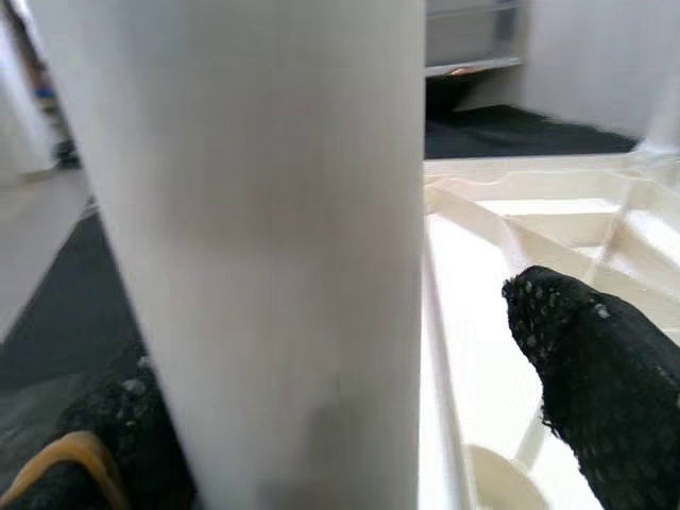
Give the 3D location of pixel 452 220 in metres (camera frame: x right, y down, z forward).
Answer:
(0.108, -0.029, 0.421)

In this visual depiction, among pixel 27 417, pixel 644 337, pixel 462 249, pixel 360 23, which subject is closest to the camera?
pixel 360 23

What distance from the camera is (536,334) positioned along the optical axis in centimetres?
8.5

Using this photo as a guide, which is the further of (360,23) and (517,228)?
(517,228)

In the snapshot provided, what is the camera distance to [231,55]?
0.044 m

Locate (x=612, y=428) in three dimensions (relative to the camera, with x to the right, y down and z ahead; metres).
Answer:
(0.040, 0.027, 0.064)

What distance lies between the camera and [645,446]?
0.198ft

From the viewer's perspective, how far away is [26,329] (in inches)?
12.91

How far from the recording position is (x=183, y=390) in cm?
6.1

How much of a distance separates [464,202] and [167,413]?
16.19 inches

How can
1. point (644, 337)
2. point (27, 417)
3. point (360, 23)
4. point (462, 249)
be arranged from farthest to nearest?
1. point (462, 249)
2. point (27, 417)
3. point (644, 337)
4. point (360, 23)

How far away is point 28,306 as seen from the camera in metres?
0.355

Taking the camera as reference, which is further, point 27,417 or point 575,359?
point 27,417

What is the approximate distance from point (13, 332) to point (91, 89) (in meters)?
0.364

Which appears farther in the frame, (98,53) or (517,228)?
(517,228)

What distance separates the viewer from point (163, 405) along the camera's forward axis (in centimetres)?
6.2

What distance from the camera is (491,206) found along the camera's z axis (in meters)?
0.444

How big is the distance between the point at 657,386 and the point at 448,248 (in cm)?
31.4

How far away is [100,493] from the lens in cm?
5.4

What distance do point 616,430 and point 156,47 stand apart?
0.259ft

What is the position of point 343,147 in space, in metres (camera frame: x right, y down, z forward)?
(0.000, -0.012, 0.049)

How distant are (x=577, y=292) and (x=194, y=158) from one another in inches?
2.80

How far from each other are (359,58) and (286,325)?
3.3 cm
